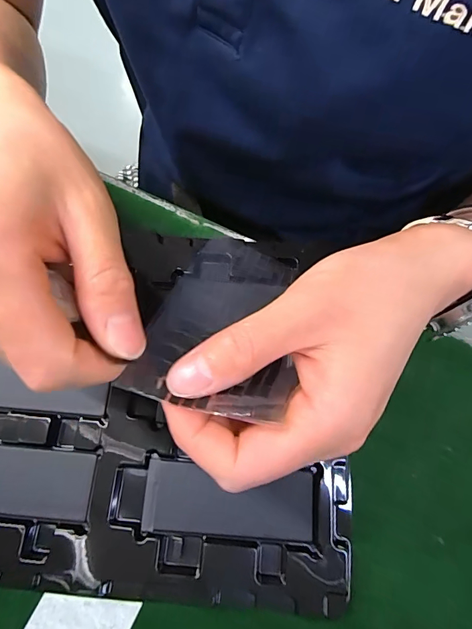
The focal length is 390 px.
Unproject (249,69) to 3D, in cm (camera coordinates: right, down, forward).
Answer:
(0.7, -12.1, 19.4)

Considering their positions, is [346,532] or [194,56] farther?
[346,532]

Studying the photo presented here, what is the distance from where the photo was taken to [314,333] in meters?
0.144

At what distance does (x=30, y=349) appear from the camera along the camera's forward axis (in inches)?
4.69

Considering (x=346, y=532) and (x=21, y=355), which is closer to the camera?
(x=21, y=355)

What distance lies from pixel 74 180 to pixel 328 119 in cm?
12.6

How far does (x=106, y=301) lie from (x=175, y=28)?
150 mm

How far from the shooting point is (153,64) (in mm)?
210

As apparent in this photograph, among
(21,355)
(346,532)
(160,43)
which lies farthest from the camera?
(346,532)

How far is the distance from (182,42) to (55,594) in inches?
11.82

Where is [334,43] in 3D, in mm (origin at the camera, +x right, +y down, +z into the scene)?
(41, -113, 164)

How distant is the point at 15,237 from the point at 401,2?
0.158 meters

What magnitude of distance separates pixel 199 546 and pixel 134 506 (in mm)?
43

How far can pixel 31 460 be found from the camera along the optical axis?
0.779 ft

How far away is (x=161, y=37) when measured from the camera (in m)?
0.198

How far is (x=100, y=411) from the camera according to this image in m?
0.242

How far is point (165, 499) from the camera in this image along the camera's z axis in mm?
225

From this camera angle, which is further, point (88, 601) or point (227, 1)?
point (88, 601)

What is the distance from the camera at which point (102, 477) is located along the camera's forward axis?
0.226m

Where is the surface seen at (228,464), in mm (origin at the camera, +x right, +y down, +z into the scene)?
(-2, 51, 134)

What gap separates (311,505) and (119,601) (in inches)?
4.60

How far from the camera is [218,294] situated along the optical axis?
26.4 cm

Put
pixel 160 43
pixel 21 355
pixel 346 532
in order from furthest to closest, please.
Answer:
pixel 346 532
pixel 160 43
pixel 21 355
